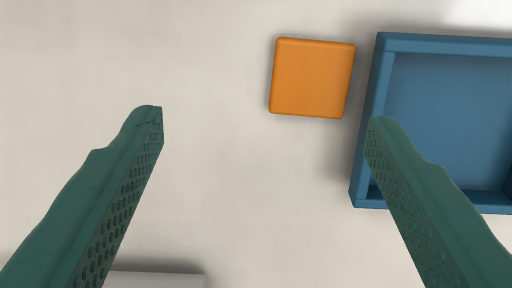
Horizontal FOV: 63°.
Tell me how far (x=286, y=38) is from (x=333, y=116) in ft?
0.20

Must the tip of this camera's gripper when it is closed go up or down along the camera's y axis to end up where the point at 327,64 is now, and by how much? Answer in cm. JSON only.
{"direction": "up", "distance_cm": 4.3}

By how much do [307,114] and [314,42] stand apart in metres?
0.05

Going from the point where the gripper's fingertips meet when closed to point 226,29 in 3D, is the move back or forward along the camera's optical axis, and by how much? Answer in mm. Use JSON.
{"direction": "forward", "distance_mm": 88}

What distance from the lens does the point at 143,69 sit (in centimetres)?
26.8

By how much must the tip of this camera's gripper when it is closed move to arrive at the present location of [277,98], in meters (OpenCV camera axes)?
(0.010, -0.024, 0.100)

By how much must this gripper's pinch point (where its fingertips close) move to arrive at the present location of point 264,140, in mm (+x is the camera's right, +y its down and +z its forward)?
(2, 3, 123)

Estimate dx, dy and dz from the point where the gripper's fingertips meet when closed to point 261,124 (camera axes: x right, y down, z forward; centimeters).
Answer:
(0.0, -0.8, 11.7)

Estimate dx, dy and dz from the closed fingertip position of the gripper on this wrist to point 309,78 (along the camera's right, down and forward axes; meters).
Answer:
(0.030, -0.035, 0.094)

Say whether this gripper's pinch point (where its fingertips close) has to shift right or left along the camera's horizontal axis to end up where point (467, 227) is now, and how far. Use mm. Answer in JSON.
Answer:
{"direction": "right", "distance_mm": 48}

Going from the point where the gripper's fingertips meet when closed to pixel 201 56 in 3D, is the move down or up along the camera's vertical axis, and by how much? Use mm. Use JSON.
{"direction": "up", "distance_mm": 50}

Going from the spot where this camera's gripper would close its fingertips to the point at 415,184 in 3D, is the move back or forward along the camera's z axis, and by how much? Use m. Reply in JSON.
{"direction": "back", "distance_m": 0.047}

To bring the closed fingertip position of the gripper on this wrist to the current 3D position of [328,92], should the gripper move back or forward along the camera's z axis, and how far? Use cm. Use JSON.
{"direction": "forward", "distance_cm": 9.8}

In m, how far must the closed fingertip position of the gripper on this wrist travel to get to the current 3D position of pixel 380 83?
0.10

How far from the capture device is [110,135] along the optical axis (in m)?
0.29

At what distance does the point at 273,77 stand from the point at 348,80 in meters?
0.05

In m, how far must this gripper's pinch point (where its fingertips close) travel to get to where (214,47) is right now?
0.11

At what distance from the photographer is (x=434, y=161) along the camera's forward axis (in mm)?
287

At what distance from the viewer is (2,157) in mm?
298

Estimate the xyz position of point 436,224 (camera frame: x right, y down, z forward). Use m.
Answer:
(0.045, 0.020, 0.104)
